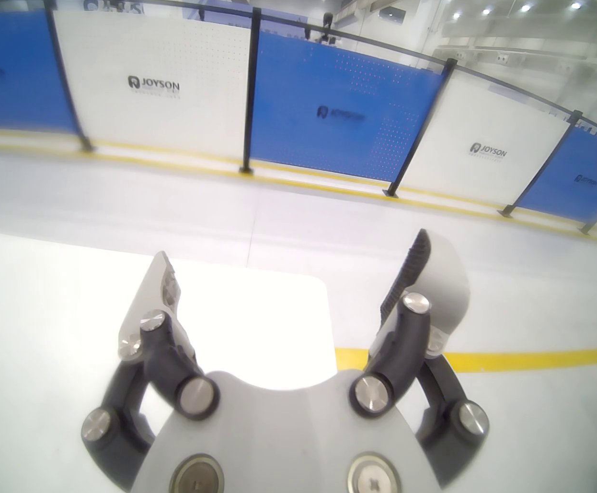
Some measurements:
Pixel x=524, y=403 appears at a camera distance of 106.2 cm.
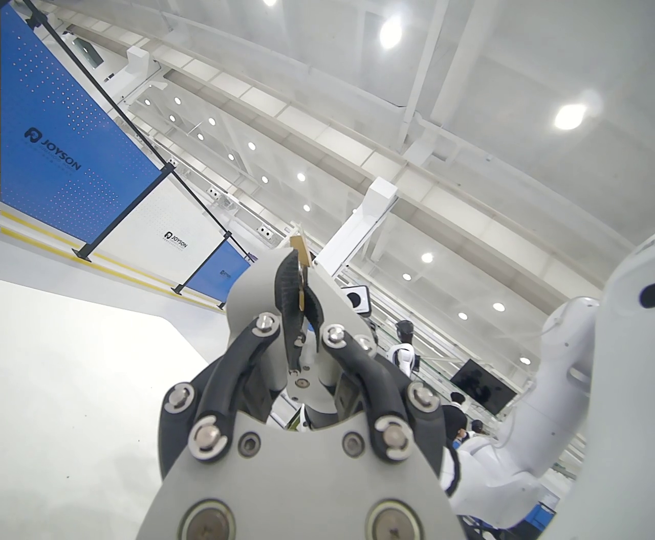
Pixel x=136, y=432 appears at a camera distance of 30.8 cm.
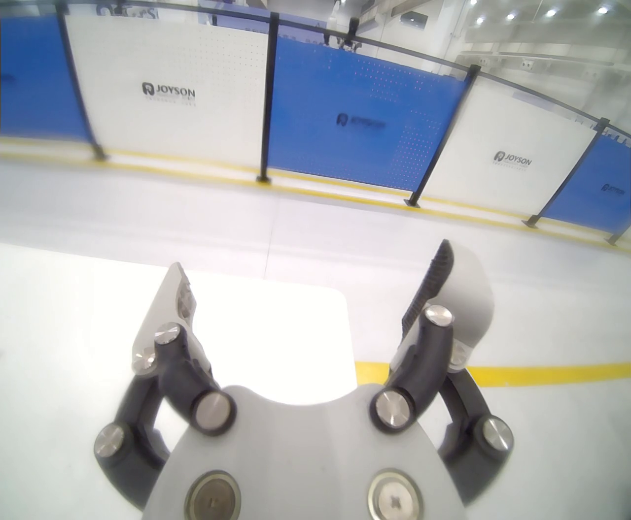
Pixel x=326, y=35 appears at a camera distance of 155.7 cm.
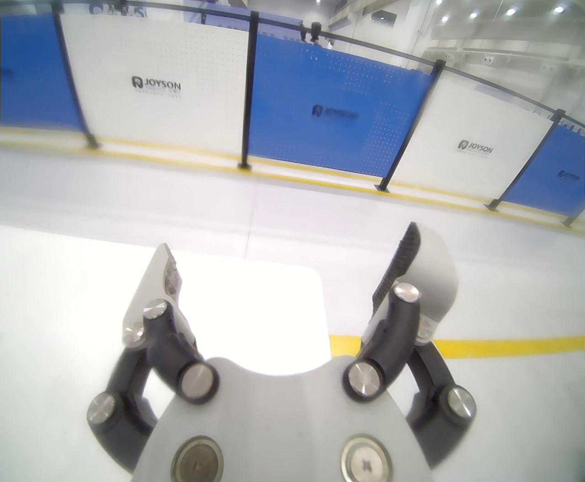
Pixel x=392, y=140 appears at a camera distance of 203.3 cm.
